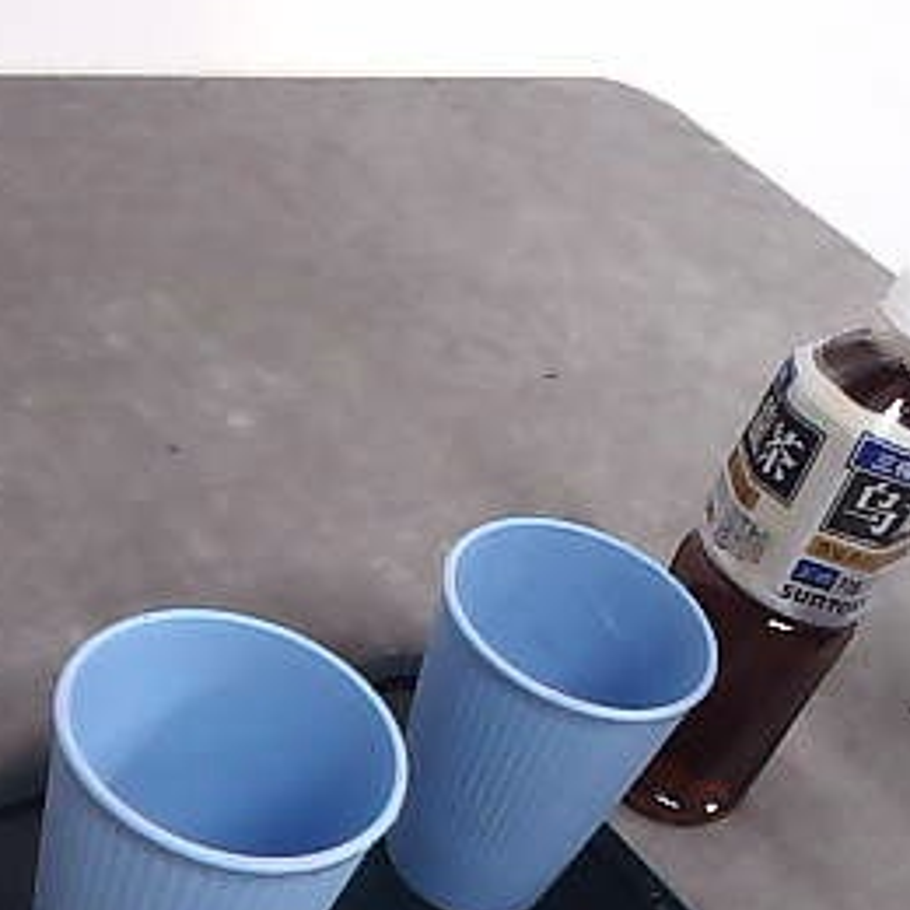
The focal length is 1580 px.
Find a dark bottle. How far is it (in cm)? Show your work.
Position in the image: (848, 449)
Opposite edges: (716, 488), (872, 582)
Apparent span = √((872 − 716)² + (582 − 488)²) = 182 px
Actual span ≈ 5.7 cm
Depth = focal length × actual span ÷ apparent span = 1580 × 5.7 ÷ 182 = 49.5 cm
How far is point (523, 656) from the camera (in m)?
0.492
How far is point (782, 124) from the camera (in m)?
1.324
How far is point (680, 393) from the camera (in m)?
0.824
